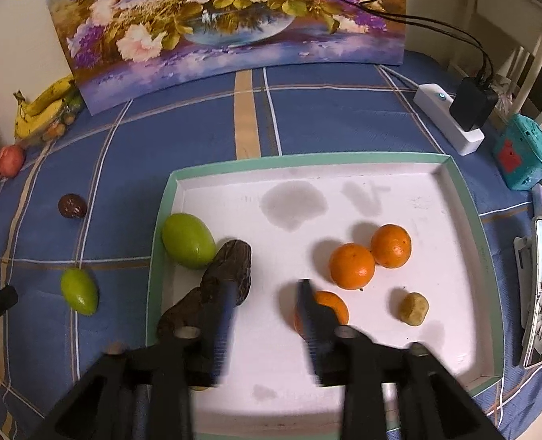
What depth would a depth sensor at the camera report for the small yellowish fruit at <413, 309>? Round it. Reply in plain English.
The camera is 15 centimetres from the small yellowish fruit at <413, 309>.
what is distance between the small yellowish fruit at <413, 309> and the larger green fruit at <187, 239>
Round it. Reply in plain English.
Straight line: 18 centimetres.
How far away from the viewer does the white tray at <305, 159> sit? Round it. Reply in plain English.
It's roughly 21 centimetres from the lens.
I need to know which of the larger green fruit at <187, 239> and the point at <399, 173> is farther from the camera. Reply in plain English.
That's the point at <399, 173>.
